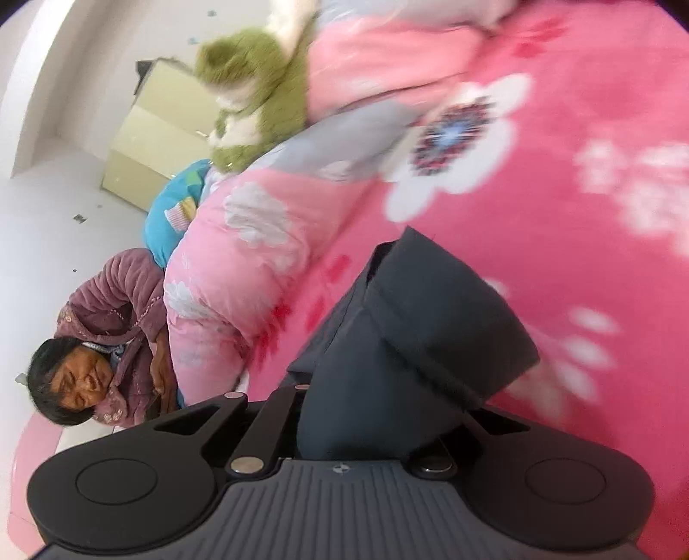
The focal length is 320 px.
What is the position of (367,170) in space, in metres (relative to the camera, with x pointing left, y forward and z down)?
(-0.037, 0.424, -0.173)

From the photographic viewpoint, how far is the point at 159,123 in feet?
5.343

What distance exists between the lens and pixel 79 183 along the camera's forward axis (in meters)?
1.654

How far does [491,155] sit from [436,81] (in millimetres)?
191

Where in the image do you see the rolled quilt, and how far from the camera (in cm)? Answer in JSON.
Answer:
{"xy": [224, 241], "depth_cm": 45.2}

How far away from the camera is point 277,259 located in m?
0.473

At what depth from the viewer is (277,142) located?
40.2 cm

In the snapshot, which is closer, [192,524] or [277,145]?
[192,524]

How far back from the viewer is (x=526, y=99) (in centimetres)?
23.5

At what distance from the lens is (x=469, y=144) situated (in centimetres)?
29.3

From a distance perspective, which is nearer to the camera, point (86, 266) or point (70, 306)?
point (70, 306)

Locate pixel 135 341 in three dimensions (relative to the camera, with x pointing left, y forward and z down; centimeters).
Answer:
(49.8, 66.3, 11.2)

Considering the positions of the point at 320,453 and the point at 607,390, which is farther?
the point at 607,390

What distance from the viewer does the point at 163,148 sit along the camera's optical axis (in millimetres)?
1713

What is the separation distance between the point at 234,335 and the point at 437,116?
47.2 cm

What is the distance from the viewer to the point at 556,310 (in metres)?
0.142

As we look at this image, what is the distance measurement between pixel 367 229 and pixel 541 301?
279mm

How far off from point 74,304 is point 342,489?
32.18 inches
